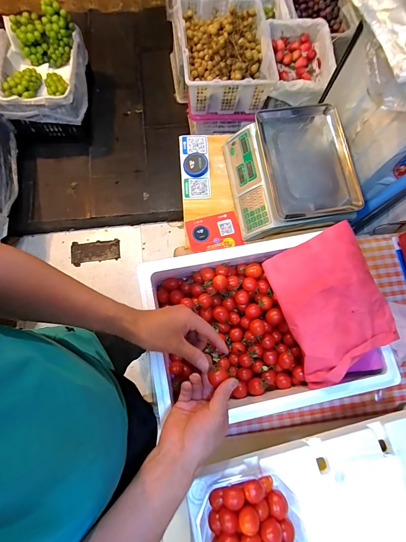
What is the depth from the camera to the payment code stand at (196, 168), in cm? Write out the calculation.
Edges: (192, 135), (197, 200)
Actual span across the line of sight ≈ 20.7 cm
Span in pixels = √((197 - 192)² + (200 - 135)²) = 65 px
Focal length ≈ 280 px
Depth = focal length · actual span / span in pixels = 280 · 20.7 / 65 = 89.2 cm
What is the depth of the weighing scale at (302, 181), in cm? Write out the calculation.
Edges: (229, 182), (350, 156)
Actual span across the line of sight ≈ 36.2 cm
Span in pixels = √((350 - 229)² + (182 - 156)²) = 124 px
Depth = focal length · actual span / span in pixels = 280 · 36.2 / 124 = 81.7 cm
